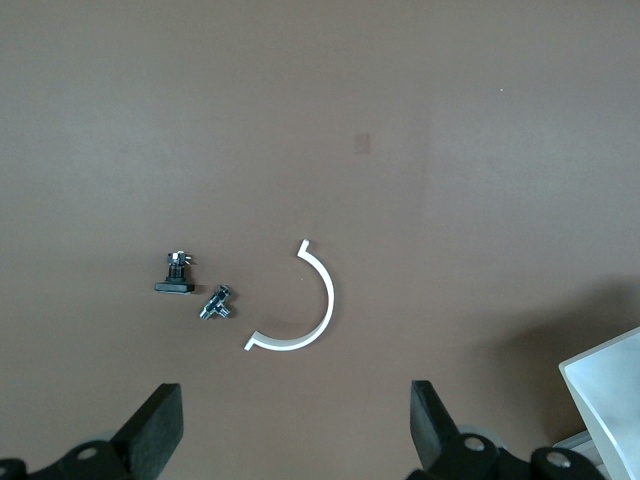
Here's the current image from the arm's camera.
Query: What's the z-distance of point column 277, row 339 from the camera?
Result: ~61.5 centimetres
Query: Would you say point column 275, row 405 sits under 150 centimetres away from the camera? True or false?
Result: true
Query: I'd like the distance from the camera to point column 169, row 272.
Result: ~59.7 centimetres
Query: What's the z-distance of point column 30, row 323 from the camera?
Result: ~63.1 centimetres
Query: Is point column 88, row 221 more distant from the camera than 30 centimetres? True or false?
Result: true
